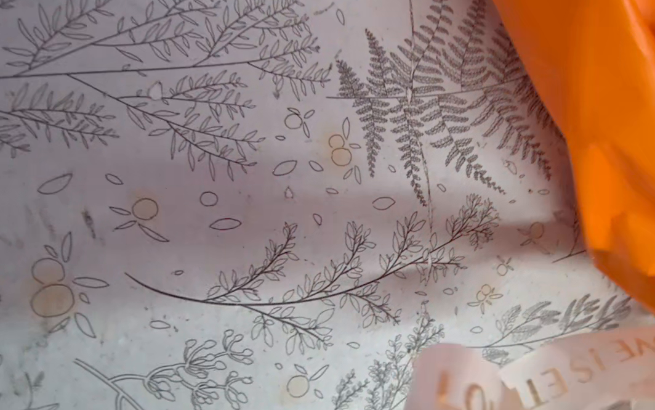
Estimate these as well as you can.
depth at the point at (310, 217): 18.2 centimetres
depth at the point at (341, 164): 18.5 centimetres
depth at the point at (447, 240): 19.0 centimetres
